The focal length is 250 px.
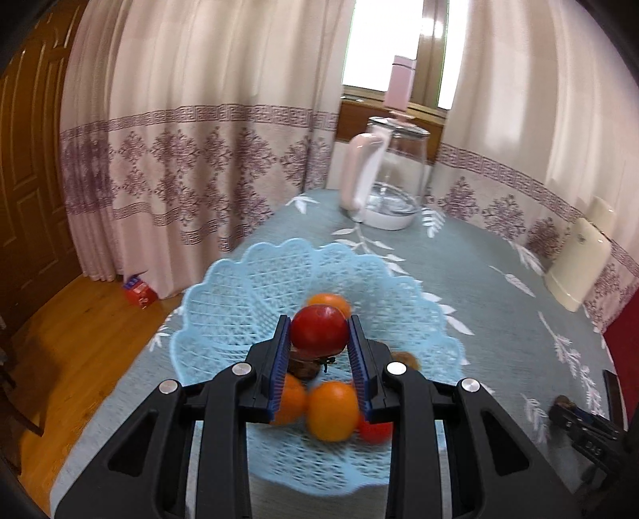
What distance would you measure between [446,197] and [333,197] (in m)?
0.286

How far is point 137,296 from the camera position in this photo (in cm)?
98.3

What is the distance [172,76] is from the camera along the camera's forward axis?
54.9 centimetres

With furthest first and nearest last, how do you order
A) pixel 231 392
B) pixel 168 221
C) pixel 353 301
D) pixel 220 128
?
pixel 168 221, pixel 220 128, pixel 353 301, pixel 231 392

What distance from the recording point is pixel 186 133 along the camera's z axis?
55.6 centimetres

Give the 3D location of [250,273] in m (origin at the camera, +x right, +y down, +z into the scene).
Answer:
(-0.059, 0.010, 0.212)

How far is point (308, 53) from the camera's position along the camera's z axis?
1.411 feet

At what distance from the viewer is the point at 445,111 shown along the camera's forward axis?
56.8 cm

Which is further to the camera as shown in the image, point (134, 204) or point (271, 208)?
point (134, 204)

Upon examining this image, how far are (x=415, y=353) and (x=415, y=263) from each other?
0.177m

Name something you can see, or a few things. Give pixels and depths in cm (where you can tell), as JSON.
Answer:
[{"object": "pink bottle", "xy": [399, 86], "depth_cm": 48.7}, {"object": "light blue lattice fruit basket", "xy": [248, 288], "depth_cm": 21.0}, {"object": "white handle", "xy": [365, 171]}, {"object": "dark brown fruit", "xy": [304, 366], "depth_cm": 15.9}, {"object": "red tomato", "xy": [318, 330], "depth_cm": 10.8}]

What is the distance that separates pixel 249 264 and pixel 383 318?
137 mm

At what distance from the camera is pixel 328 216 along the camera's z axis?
0.420 metres

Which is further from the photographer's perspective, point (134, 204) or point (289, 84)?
point (134, 204)

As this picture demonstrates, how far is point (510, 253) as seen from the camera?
434 millimetres

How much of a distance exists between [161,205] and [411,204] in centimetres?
85.4

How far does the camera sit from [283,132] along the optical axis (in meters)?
0.551

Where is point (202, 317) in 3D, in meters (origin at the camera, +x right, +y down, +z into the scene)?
(-0.084, 0.041, 0.162)
